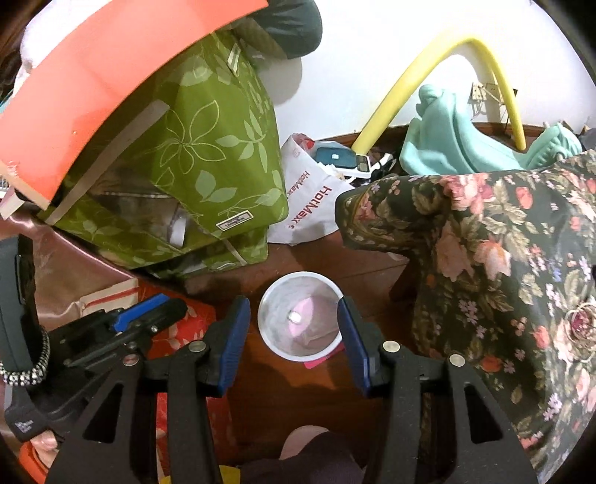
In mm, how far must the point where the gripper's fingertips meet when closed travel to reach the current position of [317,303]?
510

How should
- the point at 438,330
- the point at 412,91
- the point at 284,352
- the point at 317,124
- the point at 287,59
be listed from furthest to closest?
the point at 317,124 → the point at 412,91 → the point at 287,59 → the point at 284,352 → the point at 438,330

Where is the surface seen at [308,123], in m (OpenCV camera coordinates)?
(0.062, -0.427, 0.714)

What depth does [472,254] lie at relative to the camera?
0.491ft

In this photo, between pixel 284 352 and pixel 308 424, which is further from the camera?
pixel 308 424

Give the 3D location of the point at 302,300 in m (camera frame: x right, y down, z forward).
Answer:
(0.034, 0.150, 0.630)

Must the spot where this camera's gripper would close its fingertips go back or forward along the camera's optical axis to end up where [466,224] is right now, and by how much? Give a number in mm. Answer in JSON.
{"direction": "forward", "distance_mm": 24}

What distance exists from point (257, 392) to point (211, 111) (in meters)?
0.694

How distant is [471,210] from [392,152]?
0.726 meters

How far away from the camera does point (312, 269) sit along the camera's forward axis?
2.279ft

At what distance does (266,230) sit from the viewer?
0.702 metres

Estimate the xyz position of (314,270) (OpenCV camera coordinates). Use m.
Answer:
(0.072, 0.071, 0.692)

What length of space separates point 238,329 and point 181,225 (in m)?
0.368

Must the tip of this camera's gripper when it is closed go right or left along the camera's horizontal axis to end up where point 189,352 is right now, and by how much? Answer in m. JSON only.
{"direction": "left", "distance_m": 0.037}

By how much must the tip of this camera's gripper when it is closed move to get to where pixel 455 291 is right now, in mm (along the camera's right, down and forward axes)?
(161, 8, 51)

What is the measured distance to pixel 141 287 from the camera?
16.95 inches

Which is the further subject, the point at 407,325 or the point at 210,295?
the point at 210,295

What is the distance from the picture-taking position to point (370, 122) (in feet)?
2.268

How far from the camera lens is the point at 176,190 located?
0.279m

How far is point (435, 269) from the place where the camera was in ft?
0.712

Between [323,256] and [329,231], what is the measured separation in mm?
81

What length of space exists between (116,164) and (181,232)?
0.212m

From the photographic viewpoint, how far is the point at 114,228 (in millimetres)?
307

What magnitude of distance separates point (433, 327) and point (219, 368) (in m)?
0.258

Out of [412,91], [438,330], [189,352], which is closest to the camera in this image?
[189,352]

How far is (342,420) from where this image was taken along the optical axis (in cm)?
49.2

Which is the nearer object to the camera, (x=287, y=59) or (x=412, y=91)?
(x=287, y=59)
